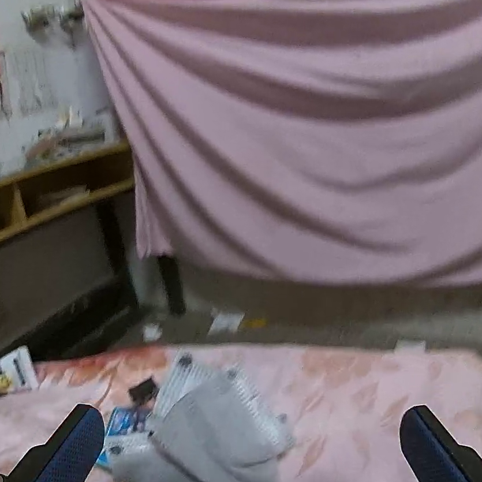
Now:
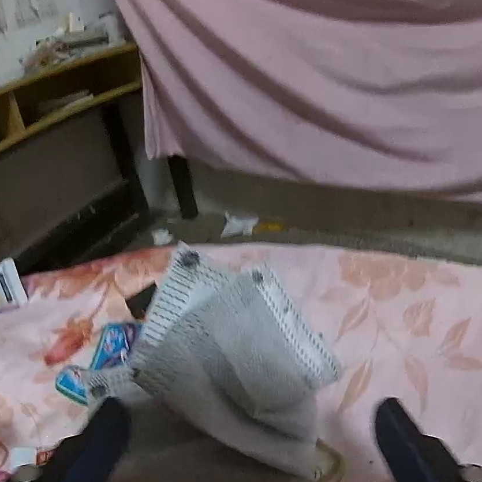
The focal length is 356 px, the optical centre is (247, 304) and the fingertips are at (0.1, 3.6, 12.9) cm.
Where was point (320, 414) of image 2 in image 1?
[283, 476]
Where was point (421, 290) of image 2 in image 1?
[367, 377]
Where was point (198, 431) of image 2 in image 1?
[191, 477]
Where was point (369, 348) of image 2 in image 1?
[323, 425]
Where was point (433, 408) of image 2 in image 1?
[374, 466]
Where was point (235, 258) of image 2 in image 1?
[217, 358]
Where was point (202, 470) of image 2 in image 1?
out of view
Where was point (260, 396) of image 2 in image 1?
[235, 454]
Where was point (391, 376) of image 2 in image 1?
[340, 445]
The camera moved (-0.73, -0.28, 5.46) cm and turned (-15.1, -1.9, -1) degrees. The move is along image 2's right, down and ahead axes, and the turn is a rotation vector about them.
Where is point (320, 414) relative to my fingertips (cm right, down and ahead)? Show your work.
Match in image 1: (283, 476)
Lens distortion: too large to triangulate
Depth ≈ 16.0 cm
Right of the camera ≈ 3.4 cm
Down from the camera ≈ 5.2 cm
Offset = (right, down, depth) - fingertips = (3.4, 5.2, 16.0) - (0.1, 3.6, 12.9) = (3.3, 1.6, 3.1) cm
Between the fingers? no
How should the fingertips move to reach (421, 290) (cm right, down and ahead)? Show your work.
Match in image 1: (367, 377)
Lens distortion: too large to triangulate
Depth ≈ 18.6 cm
Right of the camera ≈ 9.9 cm
Down from the camera ≈ -0.8 cm
Offset = (right, down, depth) - fingertips = (9.9, -0.8, 18.6) - (0.1, 3.6, 12.9) = (9.8, -4.4, 5.7) cm
Between the fingers? no
